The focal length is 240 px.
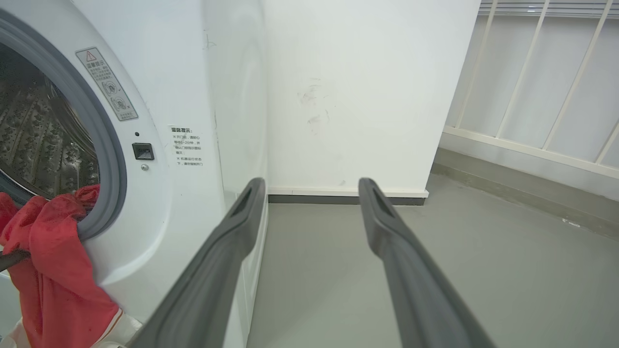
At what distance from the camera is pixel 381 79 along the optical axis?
845 millimetres

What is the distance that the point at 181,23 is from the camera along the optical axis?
221 millimetres

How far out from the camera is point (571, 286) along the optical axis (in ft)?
2.355

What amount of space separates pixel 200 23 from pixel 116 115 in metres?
0.155

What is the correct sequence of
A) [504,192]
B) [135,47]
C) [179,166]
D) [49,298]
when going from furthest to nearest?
[504,192]
[49,298]
[179,166]
[135,47]

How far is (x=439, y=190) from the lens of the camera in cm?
124.0

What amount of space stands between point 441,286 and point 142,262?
43.3 centimetres

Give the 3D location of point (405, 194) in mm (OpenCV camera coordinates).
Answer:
(425, 99, 1045)

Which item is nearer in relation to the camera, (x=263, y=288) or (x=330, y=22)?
(x=263, y=288)

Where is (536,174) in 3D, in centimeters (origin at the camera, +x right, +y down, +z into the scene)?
(130.5, 1.9, 131.6)

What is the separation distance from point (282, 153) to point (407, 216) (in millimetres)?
595

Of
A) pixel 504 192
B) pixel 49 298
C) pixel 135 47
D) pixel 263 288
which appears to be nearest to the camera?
pixel 135 47

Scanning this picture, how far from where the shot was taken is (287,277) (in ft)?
2.364

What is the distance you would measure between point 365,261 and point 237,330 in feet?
1.522

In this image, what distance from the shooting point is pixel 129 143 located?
293 millimetres

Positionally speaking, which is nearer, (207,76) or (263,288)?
(207,76)

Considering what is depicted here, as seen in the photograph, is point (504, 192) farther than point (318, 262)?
Yes

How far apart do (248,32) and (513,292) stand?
39.36 inches

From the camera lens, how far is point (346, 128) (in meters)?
0.924

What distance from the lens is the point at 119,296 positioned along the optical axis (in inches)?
15.57

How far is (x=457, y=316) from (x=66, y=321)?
1.782 feet

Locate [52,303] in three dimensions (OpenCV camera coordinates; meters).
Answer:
(-0.388, 0.201, 0.335)

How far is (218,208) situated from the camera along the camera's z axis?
31.8 cm
